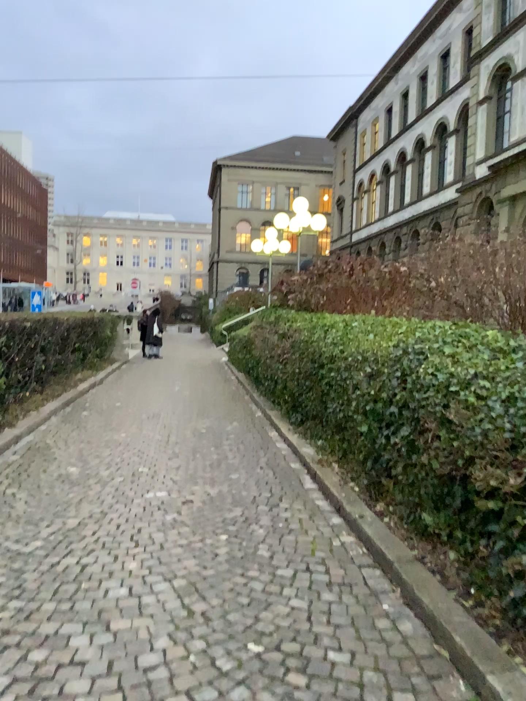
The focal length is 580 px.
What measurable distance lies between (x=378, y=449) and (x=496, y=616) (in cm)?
179

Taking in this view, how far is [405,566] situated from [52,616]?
5.96ft

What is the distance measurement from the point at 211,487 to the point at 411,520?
5.65 ft

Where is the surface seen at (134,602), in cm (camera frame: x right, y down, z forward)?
(-62, 127, 283)

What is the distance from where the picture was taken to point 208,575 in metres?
3.13

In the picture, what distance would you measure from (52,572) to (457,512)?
7.27ft

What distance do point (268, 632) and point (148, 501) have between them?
195 centimetres

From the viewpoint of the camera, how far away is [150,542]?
357 centimetres

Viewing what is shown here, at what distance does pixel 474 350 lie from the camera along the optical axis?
3768mm

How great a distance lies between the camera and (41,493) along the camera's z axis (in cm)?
459

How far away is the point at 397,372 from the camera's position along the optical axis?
4.38 meters

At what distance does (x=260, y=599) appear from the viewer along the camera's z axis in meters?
2.88

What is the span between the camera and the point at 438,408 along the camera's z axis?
3.51 meters

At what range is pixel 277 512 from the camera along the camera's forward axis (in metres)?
4.14

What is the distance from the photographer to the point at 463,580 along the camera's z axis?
287cm

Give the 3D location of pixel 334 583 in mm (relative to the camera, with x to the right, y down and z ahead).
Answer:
(383, 1274, 3072)

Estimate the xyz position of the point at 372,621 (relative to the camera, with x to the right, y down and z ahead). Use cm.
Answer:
(52, 130, 271)
